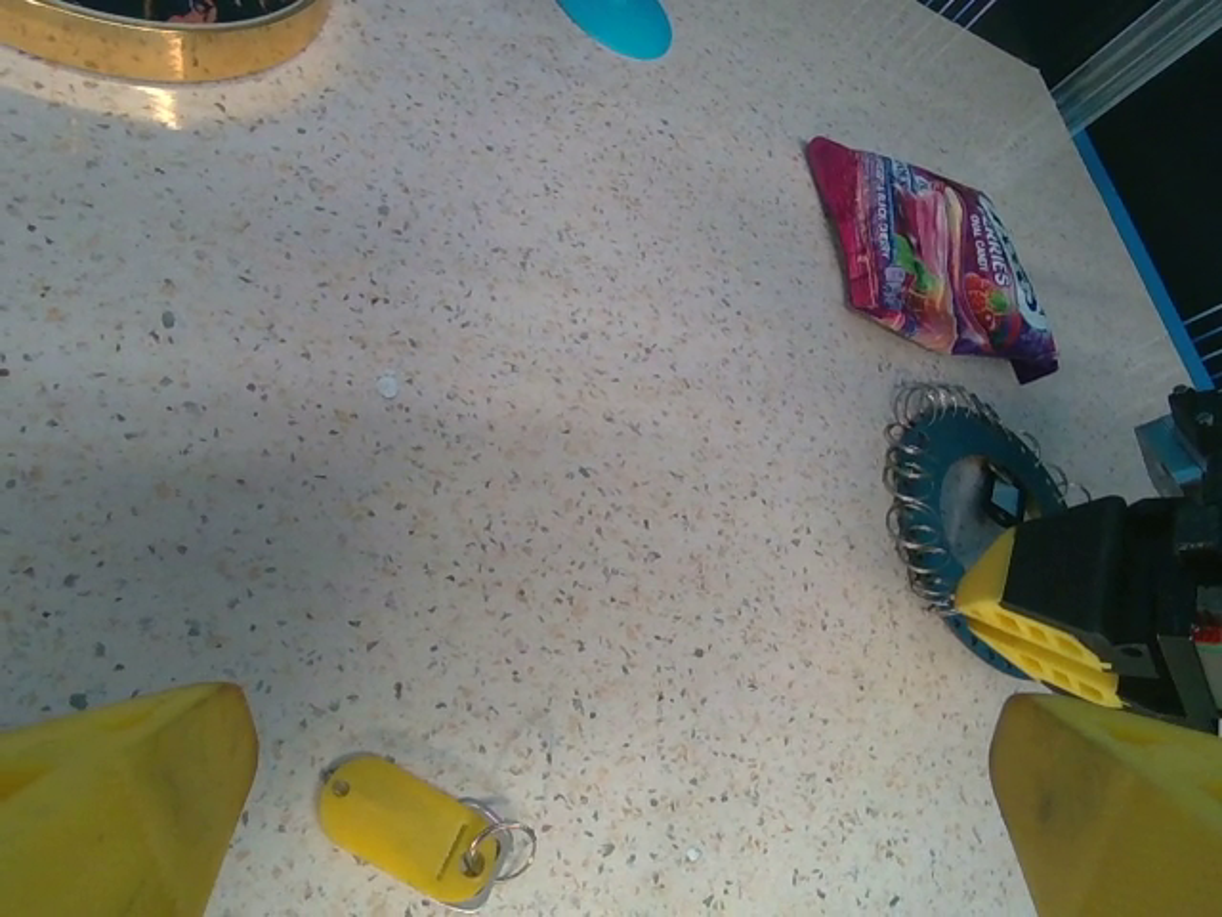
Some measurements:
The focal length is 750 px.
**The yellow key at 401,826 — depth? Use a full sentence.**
The camera sees the yellow key at 401,826 at a depth of 18.7 centimetres.

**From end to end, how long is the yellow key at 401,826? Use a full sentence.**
The real-world length of the yellow key at 401,826 comes to approximately 5.7 centimetres.

